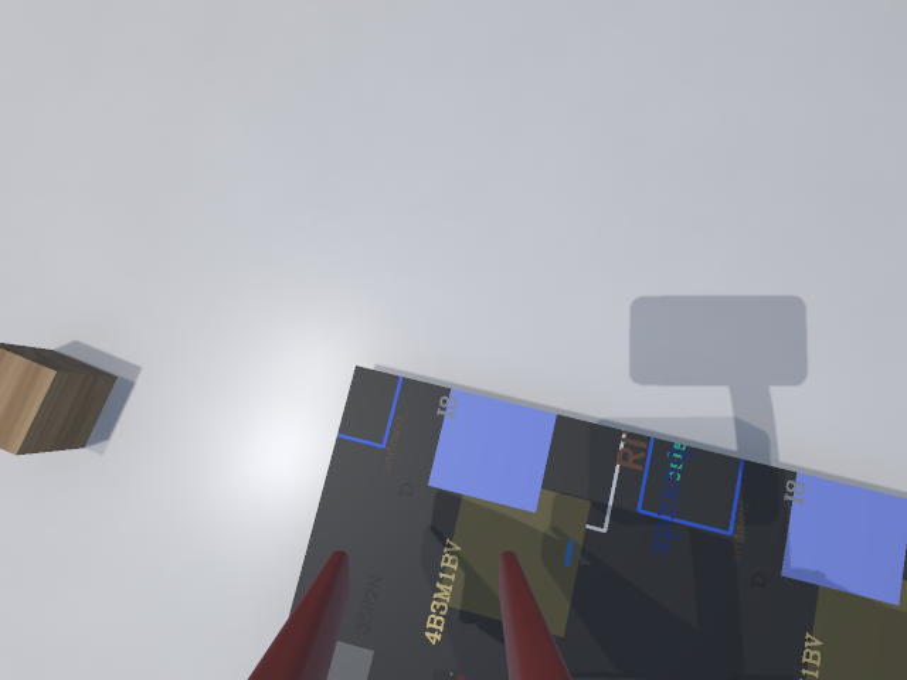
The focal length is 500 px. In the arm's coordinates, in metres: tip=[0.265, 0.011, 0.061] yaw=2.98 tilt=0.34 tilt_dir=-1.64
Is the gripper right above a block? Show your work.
Block: at (48, 400)
Spot straight below the gripper: (437, 524)
Error right in the image ~ -0.154 m
Error up in the image ~ 0.050 m
Image right, in the arm's axes = (cos(yaw), sin(yaw)) = (cos(2.98), sin(2.98)) = (-0.987, 0.161)
Image up, in the arm's axes = (-sin(yaw), cos(yaw)) = (-0.161, -0.987)
Move = error right * image right + error up * image up = -0.154 * (-0.987, 0.161) + 0.050 * (-0.161, -0.987) = (0.144, -0.074) m
New position = tip + move = (0.265, 0.011) + (0.144, -0.074) = (0.409, -0.063) m
Length of the move = sqrt(0.144**2 + (-0.074)**2) = 0.162 m
Lined up (within 0.02 m)? 0.162 >= 0.02, so no
